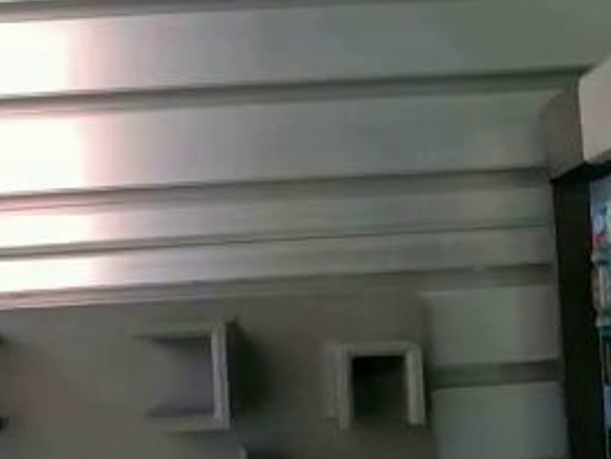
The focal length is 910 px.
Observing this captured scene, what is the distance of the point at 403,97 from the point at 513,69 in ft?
0.154

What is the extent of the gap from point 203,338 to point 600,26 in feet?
0.678

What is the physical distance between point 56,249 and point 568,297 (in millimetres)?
204

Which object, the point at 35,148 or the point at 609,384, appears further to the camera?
the point at 35,148

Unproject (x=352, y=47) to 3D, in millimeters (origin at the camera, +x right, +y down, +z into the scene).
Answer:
(19, -74, 377)

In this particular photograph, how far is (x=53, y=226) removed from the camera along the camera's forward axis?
36.8 centimetres

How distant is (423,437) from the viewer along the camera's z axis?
0.360 metres

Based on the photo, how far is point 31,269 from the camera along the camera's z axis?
14.41 inches

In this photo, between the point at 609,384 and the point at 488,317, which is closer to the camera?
the point at 609,384

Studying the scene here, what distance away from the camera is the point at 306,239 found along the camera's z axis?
37.1cm

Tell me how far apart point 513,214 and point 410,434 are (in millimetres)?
99

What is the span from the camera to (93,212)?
369mm

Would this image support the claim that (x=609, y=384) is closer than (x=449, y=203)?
Yes

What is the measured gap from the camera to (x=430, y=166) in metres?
0.375

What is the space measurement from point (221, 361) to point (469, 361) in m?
0.108

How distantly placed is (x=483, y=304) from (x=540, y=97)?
8.8cm

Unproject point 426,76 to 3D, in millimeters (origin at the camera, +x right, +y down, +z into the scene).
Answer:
(49, -62, 378)

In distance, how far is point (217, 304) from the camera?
0.364 meters

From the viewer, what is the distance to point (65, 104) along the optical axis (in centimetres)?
37.2

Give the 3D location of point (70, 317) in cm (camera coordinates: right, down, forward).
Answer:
(-9.3, 3.5, 35.8)

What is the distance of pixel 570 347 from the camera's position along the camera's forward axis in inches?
13.91
